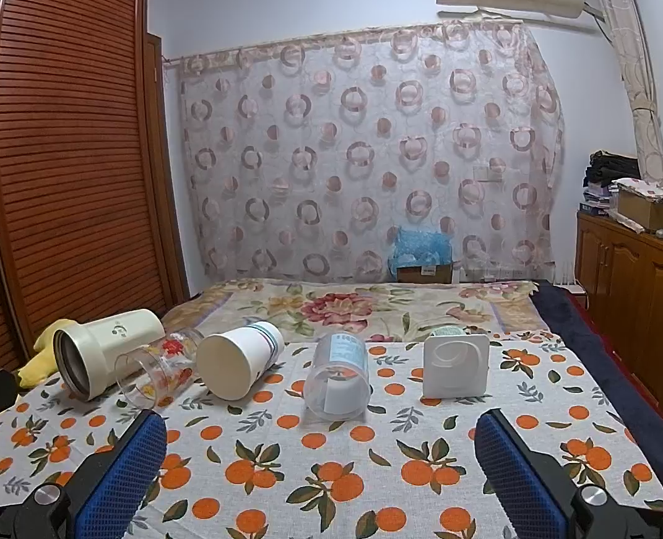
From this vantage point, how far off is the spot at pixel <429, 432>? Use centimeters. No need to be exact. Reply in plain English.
From the lens, the spot at pixel <429, 432> is about 30 cm away.
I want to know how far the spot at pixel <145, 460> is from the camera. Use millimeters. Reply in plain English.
Along the camera's viewing axis, the spot at pixel <145, 460> is 88 mm out.
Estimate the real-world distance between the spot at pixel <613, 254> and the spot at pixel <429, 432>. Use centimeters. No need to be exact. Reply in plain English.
A string stretched from the spot at pixel <613, 254> to the spot at pixel <429, 432> would measure 183 cm.
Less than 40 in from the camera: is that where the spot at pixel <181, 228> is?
No
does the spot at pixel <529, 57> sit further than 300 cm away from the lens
No
